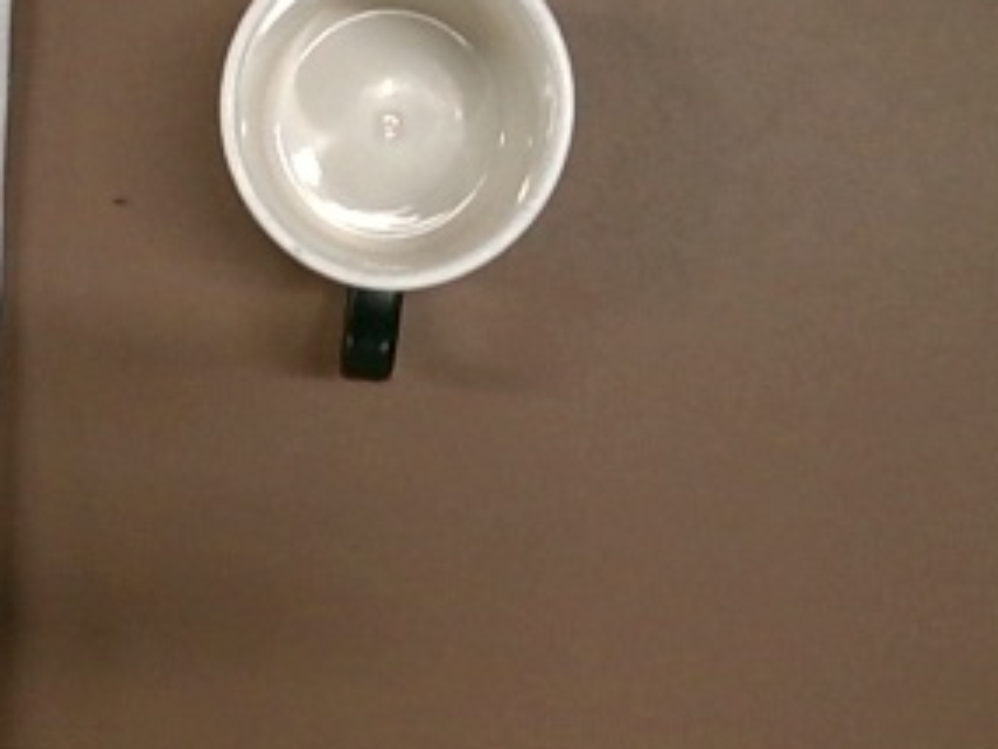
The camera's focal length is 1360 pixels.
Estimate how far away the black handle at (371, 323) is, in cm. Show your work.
Real span ≈ 2.8 cm
Endpoints: (366, 380), (374, 293)
Span in pixels = √((374 - 366)² + (380 - 293)²) = 87 px
Depth = focal length × real span / span in pixels = 1360 × 2.8 / 87 = 43.8 cm
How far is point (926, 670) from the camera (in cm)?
46.5
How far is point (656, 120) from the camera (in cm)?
43.6
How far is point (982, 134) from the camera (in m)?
0.429
